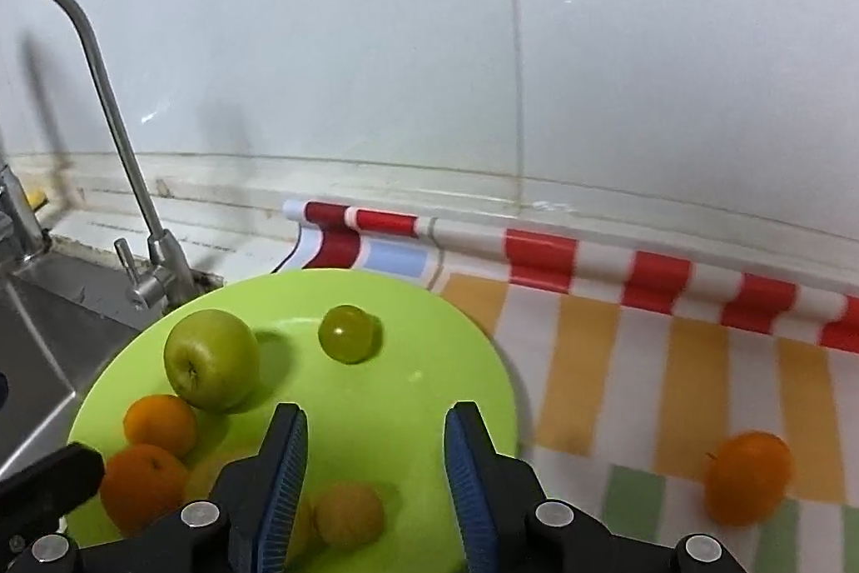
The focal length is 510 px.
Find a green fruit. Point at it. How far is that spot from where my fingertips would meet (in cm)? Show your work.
Where the fingertips would meet: pixel (379, 421), depth ≈ 12.9 cm
Green fruit: pixel (212, 358), depth ≈ 22.9 cm
Ahead = object depth − fingertip depth = 22.9 − 12.9 = 10.0 cm
Right of the fingertips ≈ -7.7 cm
Down from the fingertips ≈ 0.0 cm
Distance = √(ahead² + right² + down²) = √(10.0² + (-7.7)² + 0.0²) = 12.6 cm
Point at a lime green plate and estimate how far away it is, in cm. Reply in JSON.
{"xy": [374, 414], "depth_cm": 24.0}
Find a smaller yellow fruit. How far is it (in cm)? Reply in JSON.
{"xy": [351, 520], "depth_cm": 17.5}
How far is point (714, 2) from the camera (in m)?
0.178
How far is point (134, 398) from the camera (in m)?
0.252
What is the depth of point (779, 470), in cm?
14.4
